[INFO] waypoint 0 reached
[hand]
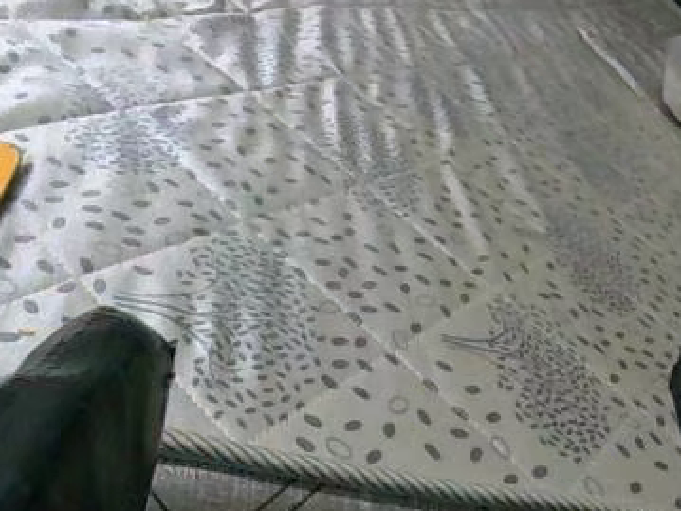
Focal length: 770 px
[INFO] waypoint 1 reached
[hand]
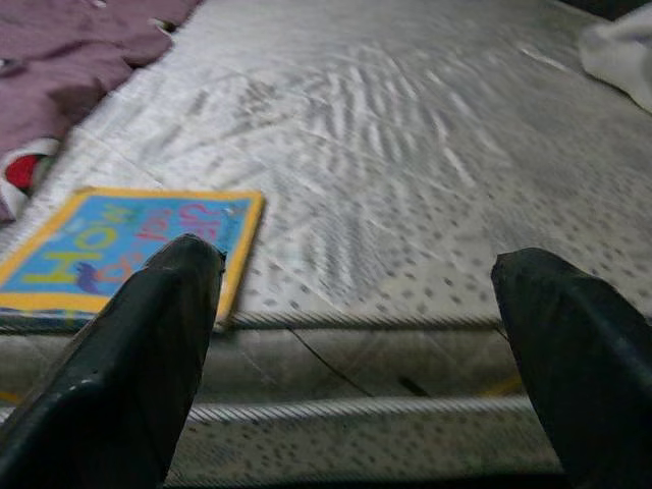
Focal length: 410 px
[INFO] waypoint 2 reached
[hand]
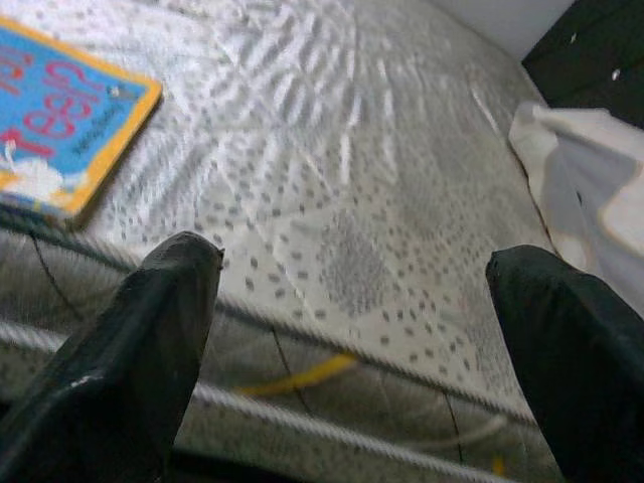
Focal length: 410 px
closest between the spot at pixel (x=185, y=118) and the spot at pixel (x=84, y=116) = The spot at pixel (x=84, y=116).
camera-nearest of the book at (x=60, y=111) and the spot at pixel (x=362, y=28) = The book at (x=60, y=111).
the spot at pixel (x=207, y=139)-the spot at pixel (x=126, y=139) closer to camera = The spot at pixel (x=126, y=139).
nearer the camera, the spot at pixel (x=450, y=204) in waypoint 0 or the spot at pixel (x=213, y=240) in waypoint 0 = The spot at pixel (x=213, y=240) in waypoint 0.
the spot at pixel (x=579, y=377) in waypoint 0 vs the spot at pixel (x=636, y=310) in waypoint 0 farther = The spot at pixel (x=636, y=310) in waypoint 0.
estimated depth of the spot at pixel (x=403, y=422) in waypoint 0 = 33.1 cm.
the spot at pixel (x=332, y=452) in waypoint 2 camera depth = 32.8 cm.
